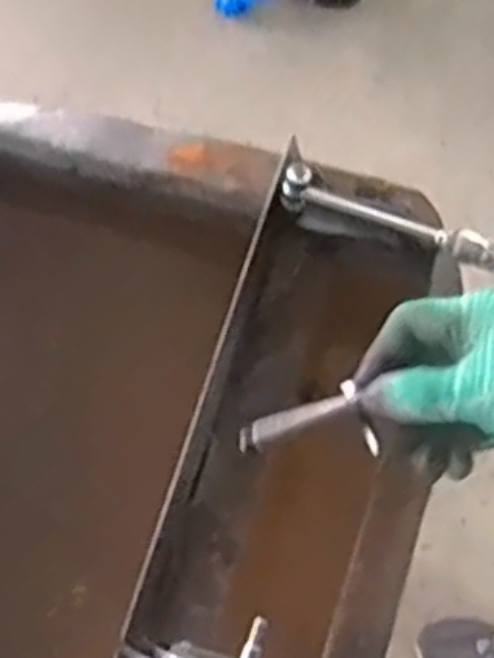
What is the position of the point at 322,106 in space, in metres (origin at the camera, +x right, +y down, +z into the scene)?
(0.130, -0.380, 1.579)

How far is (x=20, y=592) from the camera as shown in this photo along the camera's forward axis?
800 millimetres

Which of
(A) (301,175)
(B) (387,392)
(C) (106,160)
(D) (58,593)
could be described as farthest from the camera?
(D) (58,593)

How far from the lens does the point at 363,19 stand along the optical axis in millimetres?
1589

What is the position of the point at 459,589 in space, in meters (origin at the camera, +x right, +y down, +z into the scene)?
(0.300, 0.368, 1.293)

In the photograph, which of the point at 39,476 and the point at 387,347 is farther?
the point at 39,476

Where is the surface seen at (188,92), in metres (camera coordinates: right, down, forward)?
(-0.101, -0.410, 1.612)

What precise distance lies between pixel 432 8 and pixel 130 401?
102.3 cm

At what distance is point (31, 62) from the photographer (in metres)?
1.626

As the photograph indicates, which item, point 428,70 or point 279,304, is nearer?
point 279,304

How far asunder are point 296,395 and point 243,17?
38.60 inches

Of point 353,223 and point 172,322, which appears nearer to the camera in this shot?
point 353,223

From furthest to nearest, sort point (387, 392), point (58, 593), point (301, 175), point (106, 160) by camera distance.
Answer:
point (58, 593) → point (106, 160) → point (301, 175) → point (387, 392)

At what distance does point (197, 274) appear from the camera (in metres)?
0.862

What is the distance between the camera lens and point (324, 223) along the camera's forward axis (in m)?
0.646

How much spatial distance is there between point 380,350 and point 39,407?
426 mm

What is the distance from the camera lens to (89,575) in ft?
2.645

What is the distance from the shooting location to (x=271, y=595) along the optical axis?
0.754 metres

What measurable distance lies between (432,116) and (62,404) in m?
0.968

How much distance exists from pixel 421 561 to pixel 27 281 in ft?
2.457

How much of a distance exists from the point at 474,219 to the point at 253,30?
0.500 metres

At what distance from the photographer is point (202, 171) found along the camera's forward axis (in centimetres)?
69.7

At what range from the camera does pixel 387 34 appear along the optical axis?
156.3 cm
